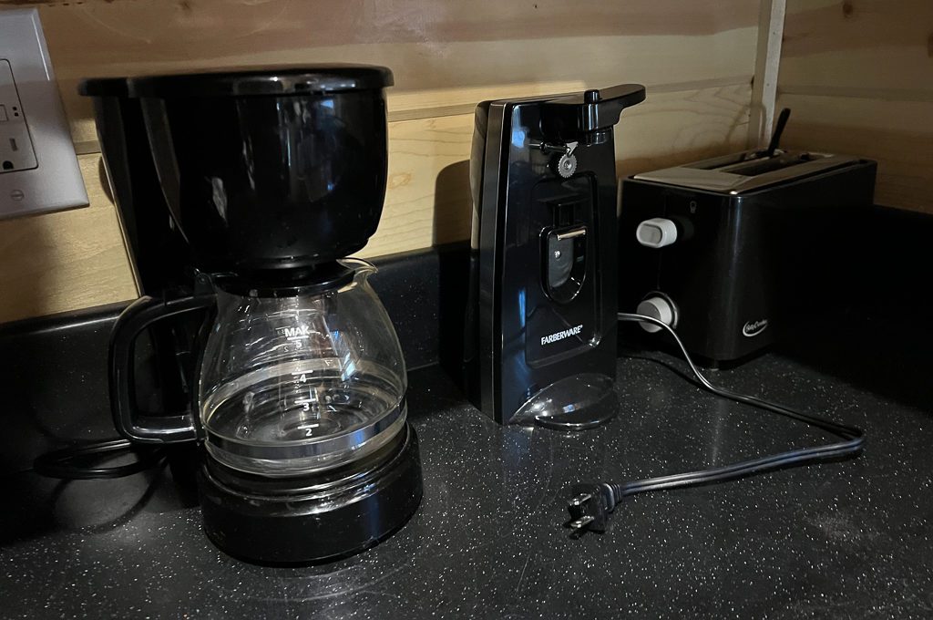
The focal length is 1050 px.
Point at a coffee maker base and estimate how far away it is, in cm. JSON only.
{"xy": [312, 506], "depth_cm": 55.4}
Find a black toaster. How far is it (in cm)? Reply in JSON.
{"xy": [740, 244], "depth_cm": 71.9}
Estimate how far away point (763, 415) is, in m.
0.699
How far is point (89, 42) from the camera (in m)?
0.614
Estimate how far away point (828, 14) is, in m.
0.851
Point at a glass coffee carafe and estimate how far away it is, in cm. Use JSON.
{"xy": [285, 377], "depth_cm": 64.2}
